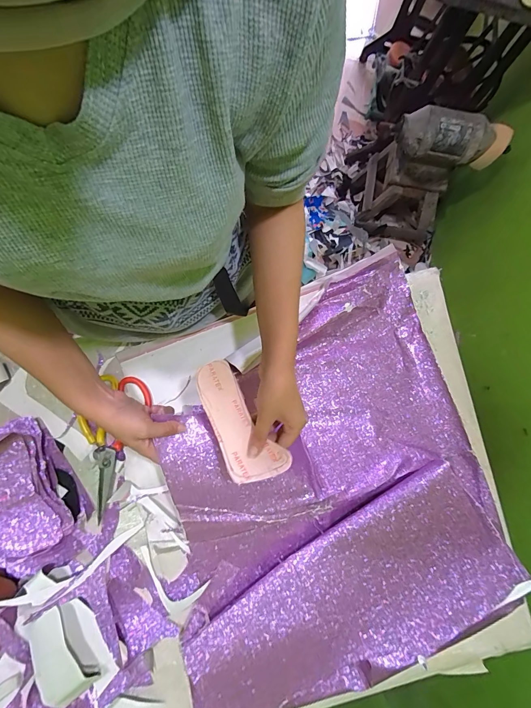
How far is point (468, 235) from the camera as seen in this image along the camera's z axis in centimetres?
128.7

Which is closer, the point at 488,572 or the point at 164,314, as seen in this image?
the point at 164,314

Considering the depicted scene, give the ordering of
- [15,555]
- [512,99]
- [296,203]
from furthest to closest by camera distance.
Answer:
1. [512,99]
2. [15,555]
3. [296,203]

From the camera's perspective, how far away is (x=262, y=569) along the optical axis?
481 mm

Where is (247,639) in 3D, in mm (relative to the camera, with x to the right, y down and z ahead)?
(-25, 401, 454)

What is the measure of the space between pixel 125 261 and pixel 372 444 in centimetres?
44.1

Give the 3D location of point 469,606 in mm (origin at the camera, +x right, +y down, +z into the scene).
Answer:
(286, 352, 453)

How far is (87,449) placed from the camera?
1.598ft

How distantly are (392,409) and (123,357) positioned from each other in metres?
0.444

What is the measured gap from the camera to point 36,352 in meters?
0.368

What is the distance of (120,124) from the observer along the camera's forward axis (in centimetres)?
17.7

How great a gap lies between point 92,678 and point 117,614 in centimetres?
6.5

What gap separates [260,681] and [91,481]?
36.5 cm

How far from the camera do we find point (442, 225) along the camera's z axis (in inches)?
55.42

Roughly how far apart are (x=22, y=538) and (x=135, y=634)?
0.678 ft

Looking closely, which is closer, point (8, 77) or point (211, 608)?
point (8, 77)

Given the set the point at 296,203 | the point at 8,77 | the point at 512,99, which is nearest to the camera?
the point at 8,77

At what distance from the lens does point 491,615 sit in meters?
0.462

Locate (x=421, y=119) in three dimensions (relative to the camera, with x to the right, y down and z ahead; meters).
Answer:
(0.430, -0.647, 0.894)

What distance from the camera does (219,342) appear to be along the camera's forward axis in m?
0.521

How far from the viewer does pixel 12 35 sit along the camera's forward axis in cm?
13.4

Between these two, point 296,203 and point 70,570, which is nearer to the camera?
point 296,203

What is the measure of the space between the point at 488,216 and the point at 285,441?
126.8 cm
